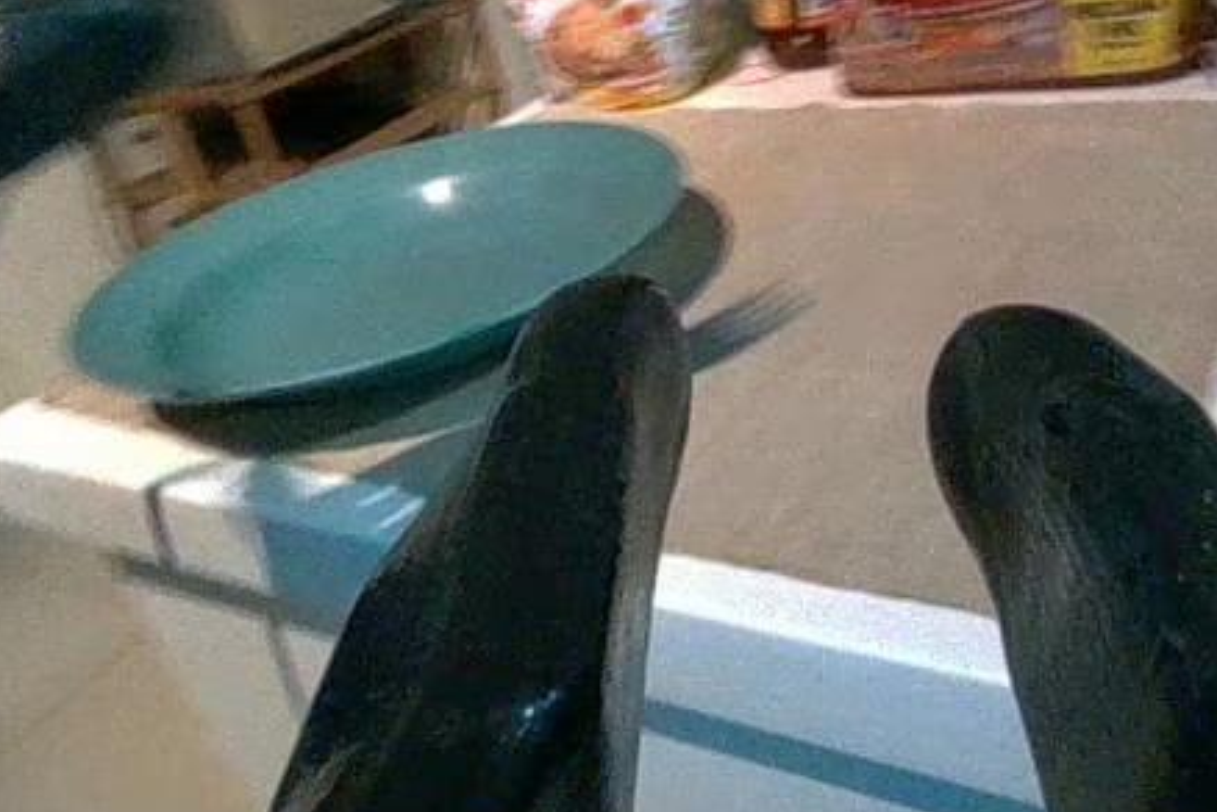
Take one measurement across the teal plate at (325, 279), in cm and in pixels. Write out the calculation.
Physical size ≈ 22.1 cm
Edges: (73, 343), (679, 191)
Apparent size = √((679 - 73)² + (343 - 191)²) = 625 px
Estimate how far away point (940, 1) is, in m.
0.511
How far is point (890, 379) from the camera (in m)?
0.316
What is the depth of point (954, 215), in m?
0.405
